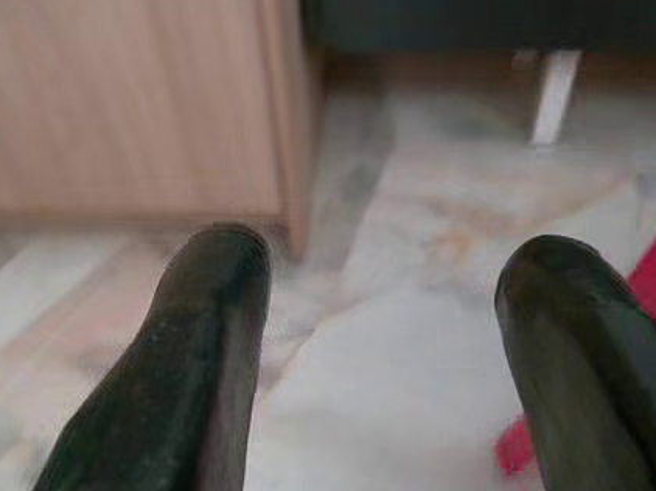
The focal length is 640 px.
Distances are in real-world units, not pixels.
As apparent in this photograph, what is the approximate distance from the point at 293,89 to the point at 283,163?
0.285 feet

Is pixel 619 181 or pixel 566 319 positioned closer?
pixel 566 319

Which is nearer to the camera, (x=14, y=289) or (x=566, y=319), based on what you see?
(x=566, y=319)

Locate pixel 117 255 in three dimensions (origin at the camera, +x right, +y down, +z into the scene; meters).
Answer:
(-0.299, 0.015, 0.907)

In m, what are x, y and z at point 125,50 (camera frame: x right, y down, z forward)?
(-0.206, -0.199, 0.649)

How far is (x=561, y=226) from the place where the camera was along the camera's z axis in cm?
91.2

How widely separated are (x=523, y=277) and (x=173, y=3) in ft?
1.932

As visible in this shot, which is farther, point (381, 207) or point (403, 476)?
point (381, 207)

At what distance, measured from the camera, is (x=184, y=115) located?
70.7 cm

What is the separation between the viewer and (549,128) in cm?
101.0

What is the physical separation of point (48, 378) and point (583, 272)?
31.80 inches

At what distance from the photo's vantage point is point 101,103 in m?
0.704

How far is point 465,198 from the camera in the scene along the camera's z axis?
3.141ft

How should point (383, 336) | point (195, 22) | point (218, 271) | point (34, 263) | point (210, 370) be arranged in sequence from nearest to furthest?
point (210, 370)
point (218, 271)
point (195, 22)
point (383, 336)
point (34, 263)

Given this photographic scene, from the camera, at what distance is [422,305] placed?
83.0 centimetres

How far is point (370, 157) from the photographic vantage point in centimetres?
102.9

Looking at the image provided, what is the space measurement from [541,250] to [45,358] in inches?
32.22

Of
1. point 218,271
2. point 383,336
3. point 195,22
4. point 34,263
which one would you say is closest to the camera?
point 218,271

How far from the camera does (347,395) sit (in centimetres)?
74.6

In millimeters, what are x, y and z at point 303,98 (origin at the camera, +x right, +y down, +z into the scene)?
(-31, -189, 820)

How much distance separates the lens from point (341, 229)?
92.4cm

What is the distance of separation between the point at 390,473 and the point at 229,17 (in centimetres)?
49.7

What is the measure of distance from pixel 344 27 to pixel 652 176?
1.780 feet
